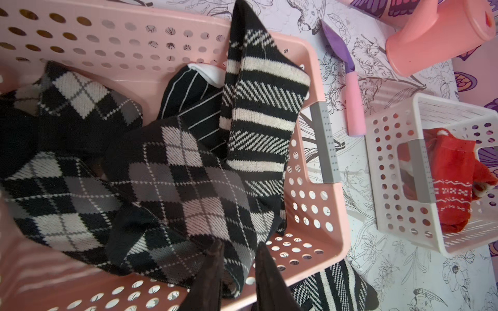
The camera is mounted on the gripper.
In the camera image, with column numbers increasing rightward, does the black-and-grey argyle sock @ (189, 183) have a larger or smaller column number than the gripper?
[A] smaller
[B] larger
A

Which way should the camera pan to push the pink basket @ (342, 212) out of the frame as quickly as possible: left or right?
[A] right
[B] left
B

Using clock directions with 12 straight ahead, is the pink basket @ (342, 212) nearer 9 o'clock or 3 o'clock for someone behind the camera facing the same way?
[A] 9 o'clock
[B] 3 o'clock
B

